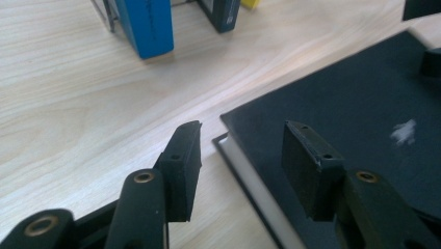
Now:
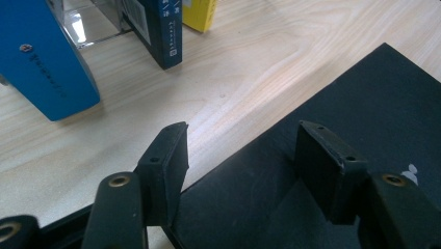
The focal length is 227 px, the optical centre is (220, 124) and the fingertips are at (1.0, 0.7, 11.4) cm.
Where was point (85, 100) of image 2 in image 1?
[165, 45]
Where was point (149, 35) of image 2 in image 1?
[213, 3]
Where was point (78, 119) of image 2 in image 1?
[156, 61]
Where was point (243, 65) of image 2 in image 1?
[283, 39]
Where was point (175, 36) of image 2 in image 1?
[234, 5]
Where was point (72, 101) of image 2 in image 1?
[158, 44]
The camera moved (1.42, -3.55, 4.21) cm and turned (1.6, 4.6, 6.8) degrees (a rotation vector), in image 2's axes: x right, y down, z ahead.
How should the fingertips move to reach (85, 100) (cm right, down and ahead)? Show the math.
Same point in image 1: (165, 45)
Lens distortion: small
With the camera's turn undone = (165, 45) rotated by (-1.6, -4.6, -6.8) degrees = (137, 58)
Disparity in x = 137 - 85 = 52 px
Pixels from centre = 137 - 220 = -83 px
Depth = (focal length · move right - pixels from centre · move ahead) / disparity = (227 · 1.42 - (-83) · 4.21) / 52 = (322.34 - (-349.43)) / 52 = 671.77 / 52 = 12.9 cm
Right of the camera = (x - centre x) · depth / focal length = (85 - 220) · 12.9 / 227 = -7.7 cm
Down from the camera = (y - centre y) · depth / focal length = (100 - 124) · 12.9 / 227 = -1.4 cm
From the fingertips = (right, down, depth) - fingertips = (-7.7, -1.4, 12.9) - (1.0, 0.7, 11.4) = (-8.7, -2.1, 1.5) cm
Between the fingers? no
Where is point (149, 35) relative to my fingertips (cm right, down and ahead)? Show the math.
Same point in image 1: (213, 3)
Lens distortion: small
With the camera's turn undone = (213, 3) rotated by (-1.6, -4.6, -6.8) degrees = (181, 13)
Disparity in x = 181 - 149 = 32 px
Pixels from centre = 181 - 220 = -39 px
Depth = (focal length · move right - pixels from centre · move ahead) / disparity = (227 · 1.42 - (-39) · 4.21) / 32 = (322.34 - (-164.19)) / 32 = 486.53 / 32 = 15.2 cm
Right of the camera = (x - centre x) · depth / focal length = (149 - 220) · 15.2 / 227 = -4.8 cm
Down from the camera = (y - centre y) · depth / focal length = (35 - 124) · 15.2 / 227 = -6.0 cm
From the fingertips = (right, down, depth) - fingertips = (-4.8, -6.0, 15.2) - (1.0, 0.7, 11.4) = (-5.8, -6.7, 3.8) cm
Between the fingers? no
